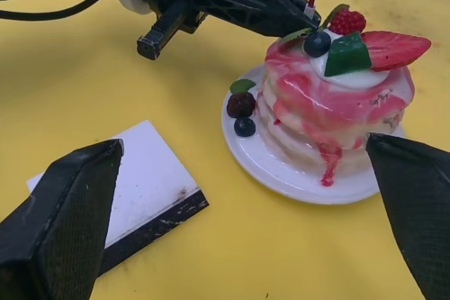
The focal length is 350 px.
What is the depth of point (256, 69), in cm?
26.2
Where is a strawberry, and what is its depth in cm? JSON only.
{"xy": [391, 50], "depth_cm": 18.2}
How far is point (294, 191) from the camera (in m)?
0.212
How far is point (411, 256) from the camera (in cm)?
8.0
